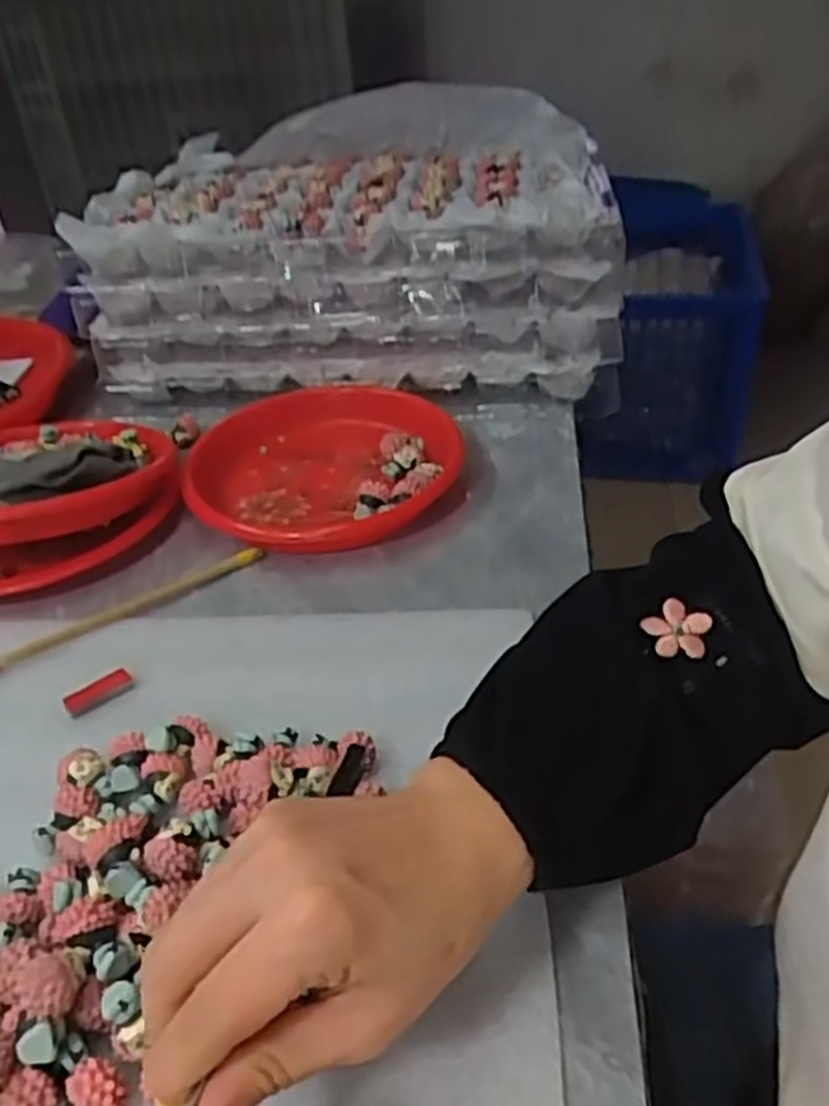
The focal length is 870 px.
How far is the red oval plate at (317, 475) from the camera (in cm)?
57.6
